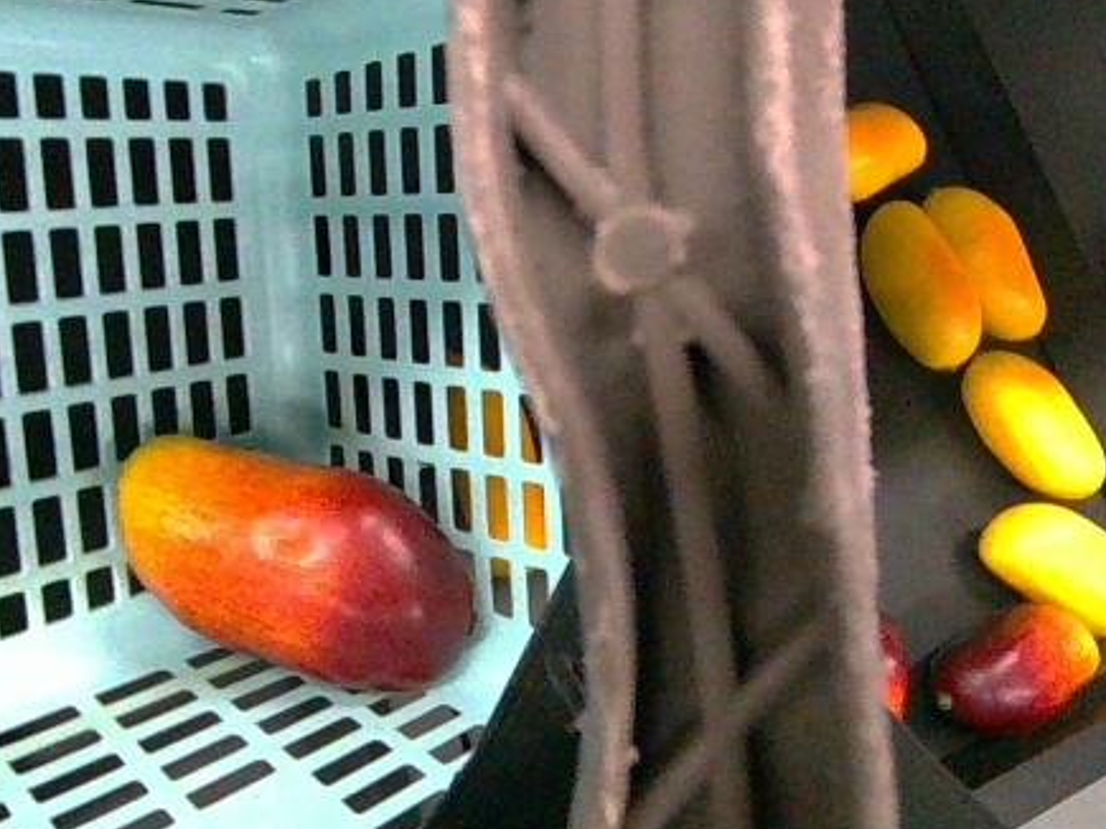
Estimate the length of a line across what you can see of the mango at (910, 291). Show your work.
Real size ~ 6.2 cm
Edges: (877, 312), (960, 262)
Size in the image = sqrt((960 - 877)**2 + (312 - 262)**2) = 97 px
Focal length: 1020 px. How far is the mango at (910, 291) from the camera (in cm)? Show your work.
Distance = focal length * real size / size in the image = 1020 * 6.2 / 97 = 65.2 cm
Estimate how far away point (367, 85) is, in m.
0.314
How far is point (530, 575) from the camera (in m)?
0.293
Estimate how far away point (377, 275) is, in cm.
32.0
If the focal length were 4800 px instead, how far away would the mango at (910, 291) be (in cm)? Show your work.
Distance = focal length * real size / size in the image = 4800 * 6.2 / 97 = 306.8 cm
